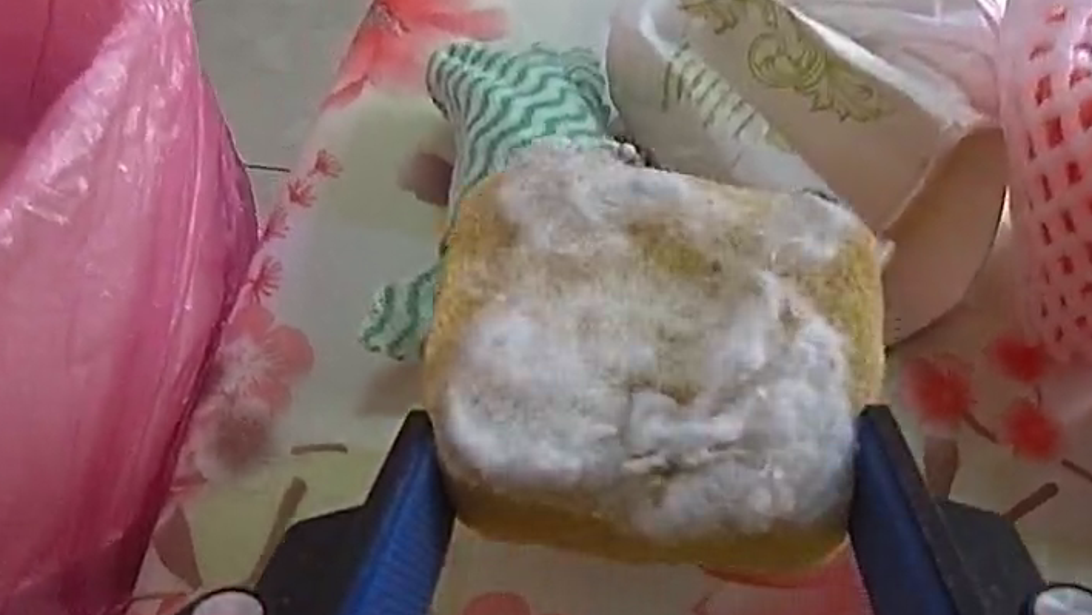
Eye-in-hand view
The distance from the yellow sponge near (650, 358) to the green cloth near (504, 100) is 10.3cm.
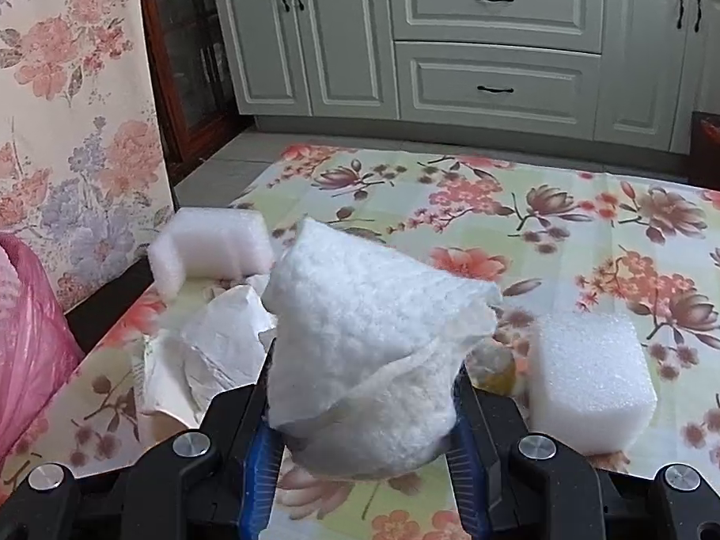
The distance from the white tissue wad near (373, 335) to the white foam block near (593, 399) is 18.1cm.
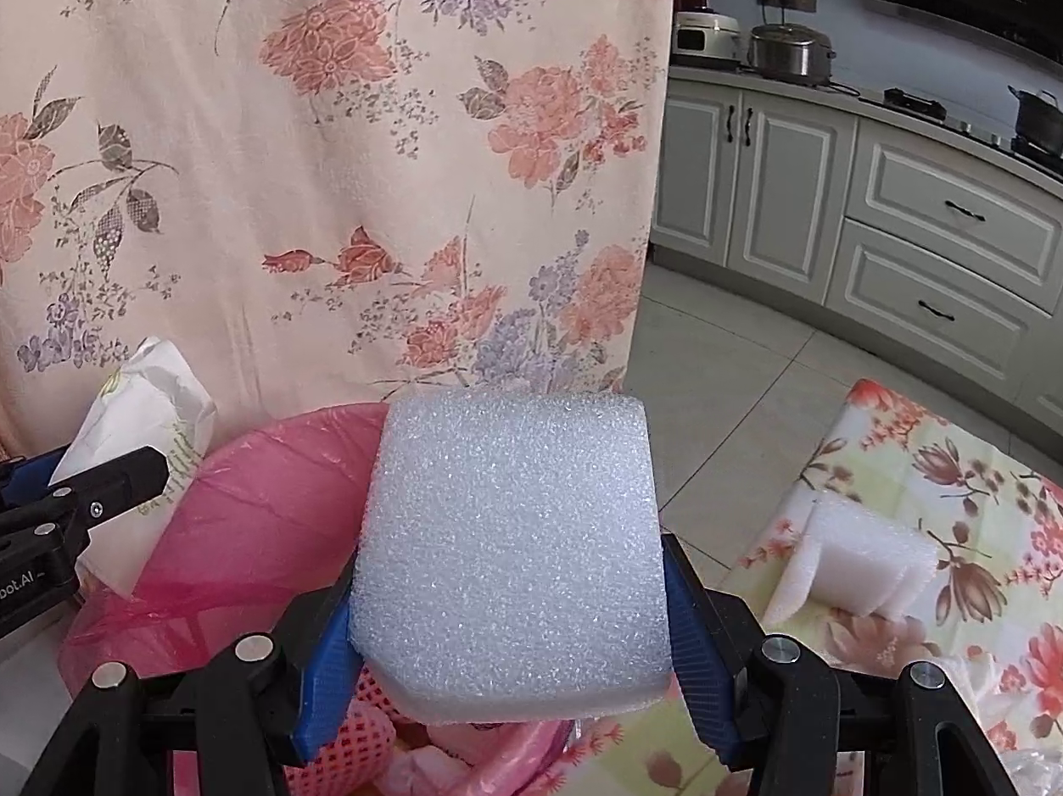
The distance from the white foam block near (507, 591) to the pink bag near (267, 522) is 26.9cm.
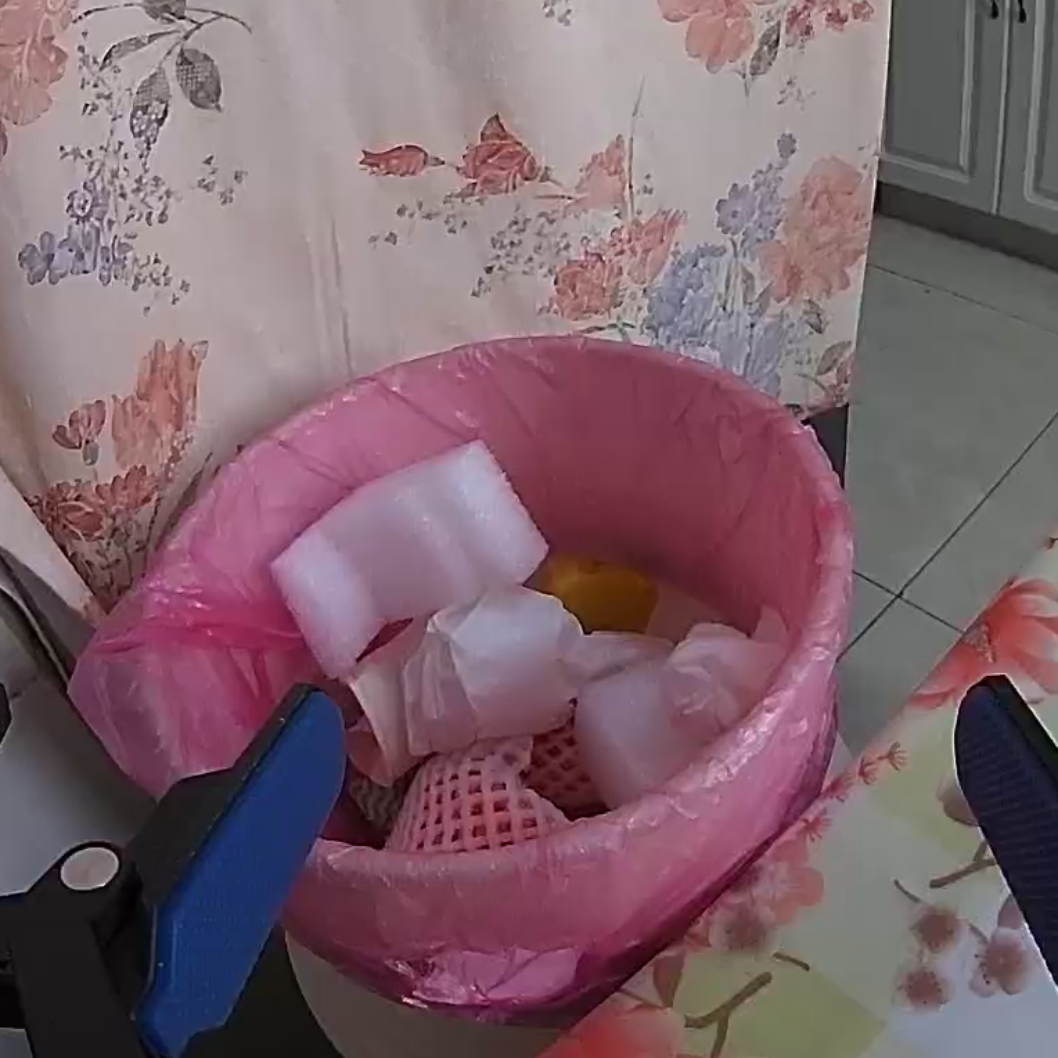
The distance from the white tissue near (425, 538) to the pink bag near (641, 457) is 10.1cm.
